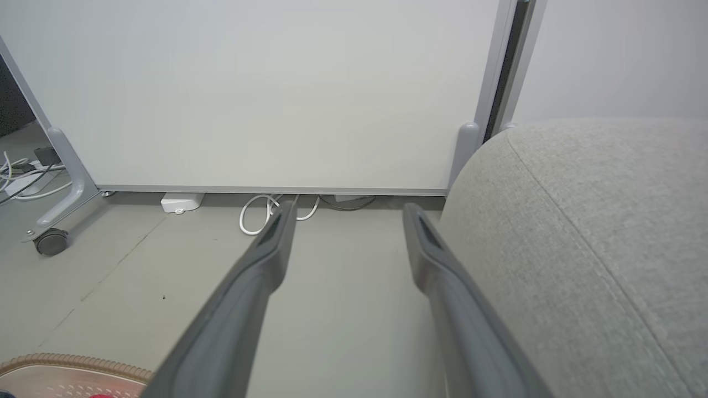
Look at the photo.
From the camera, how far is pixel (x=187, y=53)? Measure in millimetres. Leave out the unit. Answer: 504
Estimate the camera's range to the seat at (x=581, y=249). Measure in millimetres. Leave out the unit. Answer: 146
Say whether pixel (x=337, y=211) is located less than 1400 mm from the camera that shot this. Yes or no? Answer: Yes
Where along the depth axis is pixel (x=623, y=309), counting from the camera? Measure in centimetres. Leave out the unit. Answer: 11
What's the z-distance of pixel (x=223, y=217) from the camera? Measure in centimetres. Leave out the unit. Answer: 71
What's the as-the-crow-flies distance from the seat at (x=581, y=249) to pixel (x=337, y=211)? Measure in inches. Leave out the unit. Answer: 23
